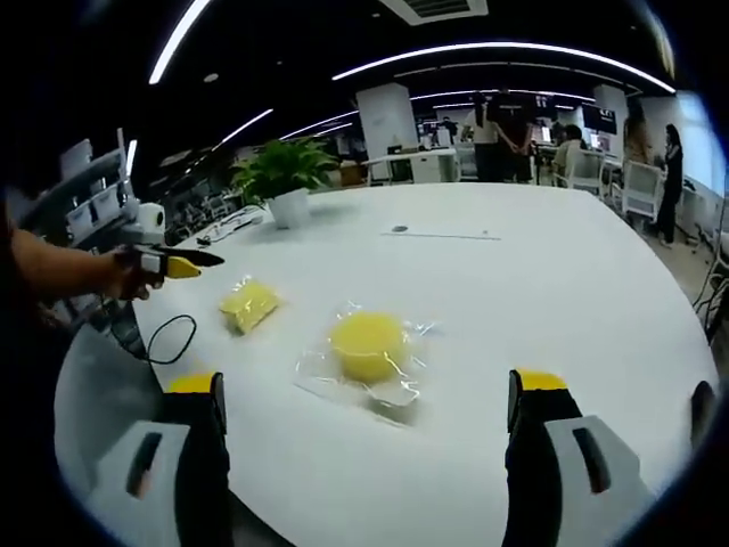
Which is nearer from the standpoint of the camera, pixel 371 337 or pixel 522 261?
pixel 371 337

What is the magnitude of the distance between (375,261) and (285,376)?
28.2 cm

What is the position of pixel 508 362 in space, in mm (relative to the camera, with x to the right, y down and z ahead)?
(150, 98, 209)

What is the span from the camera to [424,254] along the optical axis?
45.5cm

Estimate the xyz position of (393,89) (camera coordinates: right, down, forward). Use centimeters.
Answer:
(56.9, -384.6, 403.1)

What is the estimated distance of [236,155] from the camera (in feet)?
16.064

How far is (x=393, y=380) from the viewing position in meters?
0.227

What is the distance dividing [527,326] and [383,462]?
8.81 inches

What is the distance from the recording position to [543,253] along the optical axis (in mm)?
365

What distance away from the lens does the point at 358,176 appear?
4.759 meters

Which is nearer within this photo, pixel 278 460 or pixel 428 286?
pixel 278 460

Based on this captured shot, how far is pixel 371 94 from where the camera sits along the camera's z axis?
13.851 ft

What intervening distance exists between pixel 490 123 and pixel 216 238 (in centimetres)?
261.0

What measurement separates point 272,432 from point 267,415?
0.080 ft

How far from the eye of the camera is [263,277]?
515 mm

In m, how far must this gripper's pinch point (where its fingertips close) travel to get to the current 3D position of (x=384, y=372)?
0.109

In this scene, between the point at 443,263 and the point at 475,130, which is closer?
the point at 443,263

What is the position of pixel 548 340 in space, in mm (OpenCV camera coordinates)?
(212, 82, 213)

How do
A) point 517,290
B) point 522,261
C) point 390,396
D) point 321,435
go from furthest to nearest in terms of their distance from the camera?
1. point 522,261
2. point 517,290
3. point 390,396
4. point 321,435

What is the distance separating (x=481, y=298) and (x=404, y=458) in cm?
23.6

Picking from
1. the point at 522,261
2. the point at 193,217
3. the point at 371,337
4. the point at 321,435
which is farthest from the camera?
the point at 193,217

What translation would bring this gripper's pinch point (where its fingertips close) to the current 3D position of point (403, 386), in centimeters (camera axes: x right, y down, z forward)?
(2.6, 6.1, 9.1)

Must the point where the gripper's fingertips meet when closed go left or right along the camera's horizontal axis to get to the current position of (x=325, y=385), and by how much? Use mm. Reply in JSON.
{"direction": "left", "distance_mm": 57}

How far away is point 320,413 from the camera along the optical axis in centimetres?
20.9

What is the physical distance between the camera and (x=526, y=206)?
59.2 centimetres

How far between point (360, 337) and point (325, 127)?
608.8 centimetres

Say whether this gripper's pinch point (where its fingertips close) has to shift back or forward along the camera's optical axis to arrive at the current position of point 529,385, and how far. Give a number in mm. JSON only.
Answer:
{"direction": "back", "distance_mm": 53}
